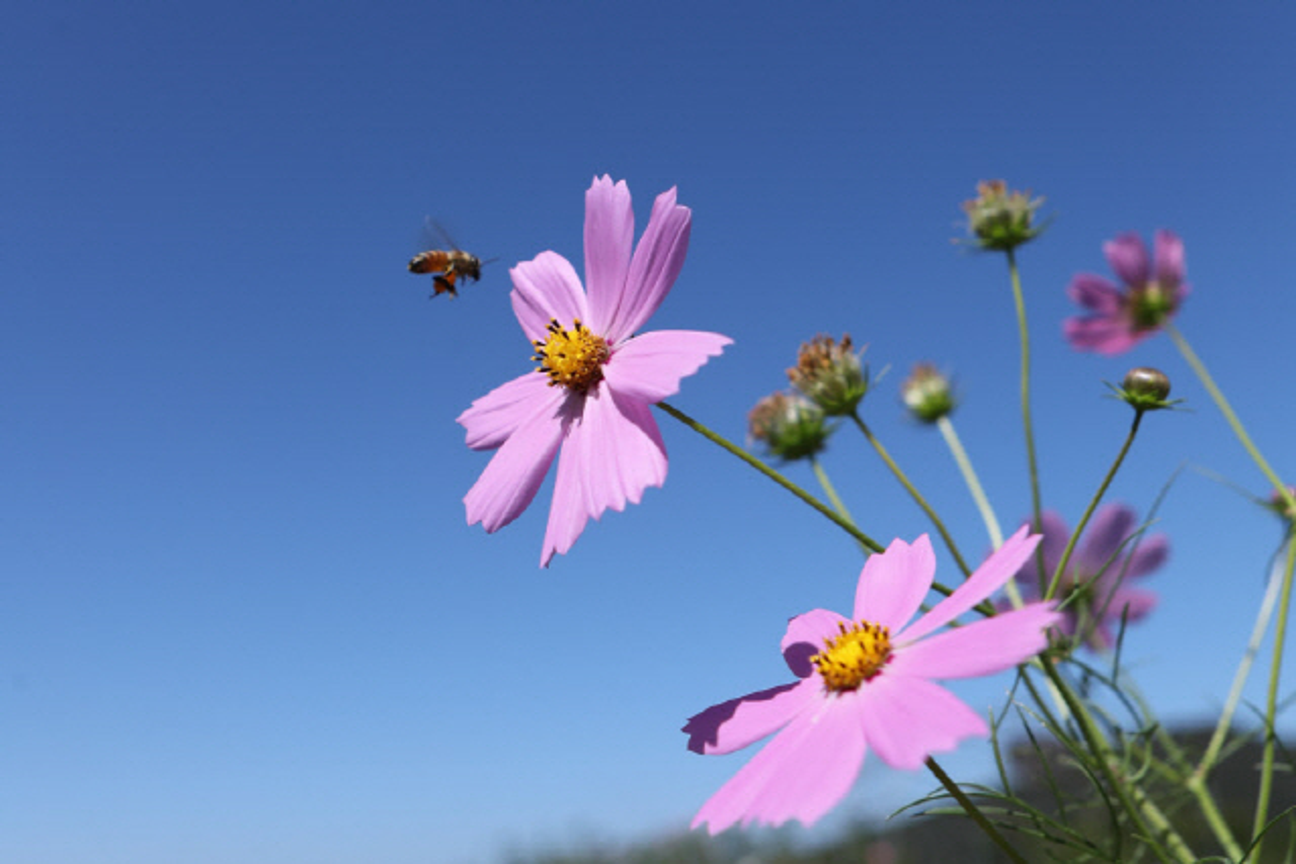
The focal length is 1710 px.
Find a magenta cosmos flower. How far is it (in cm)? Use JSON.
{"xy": [590, 375], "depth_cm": 31.3}
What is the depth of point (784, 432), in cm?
44.1
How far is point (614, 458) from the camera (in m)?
0.293
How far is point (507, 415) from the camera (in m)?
0.326
